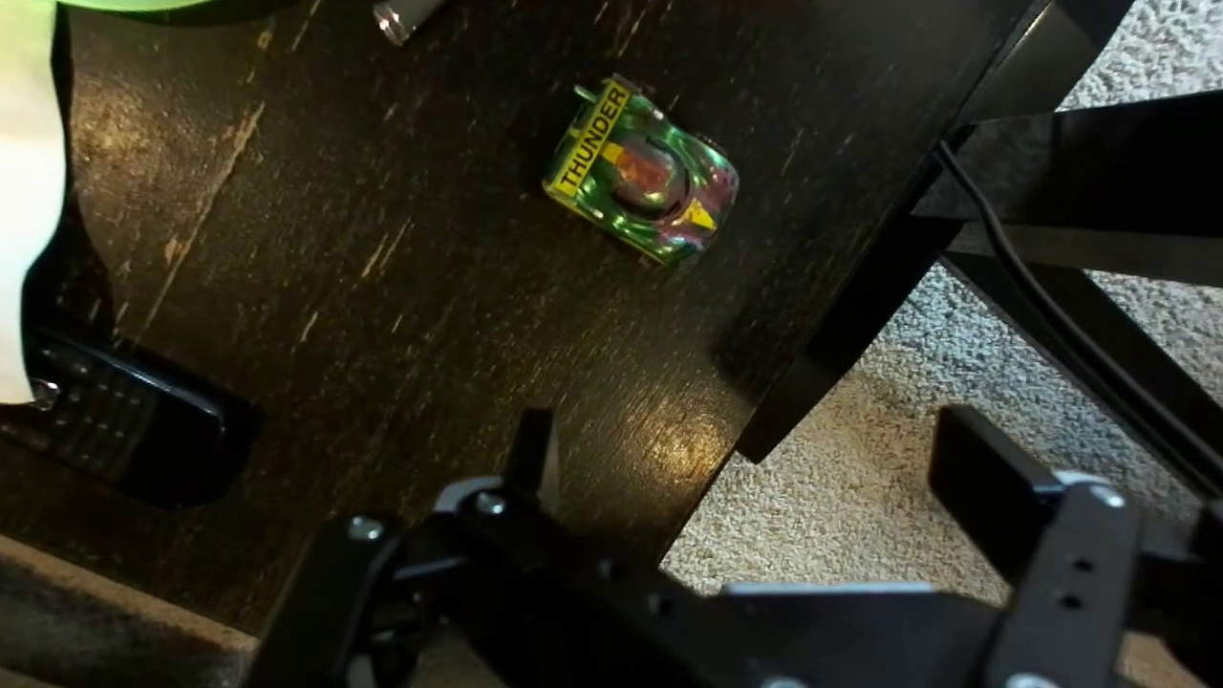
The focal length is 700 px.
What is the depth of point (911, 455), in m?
0.834
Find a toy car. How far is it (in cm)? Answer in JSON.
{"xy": [645, 178], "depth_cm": 27.5}
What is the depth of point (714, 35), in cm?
31.4
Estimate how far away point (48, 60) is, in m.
0.281
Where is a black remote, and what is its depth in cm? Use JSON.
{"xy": [134, 420], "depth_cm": 30.2}
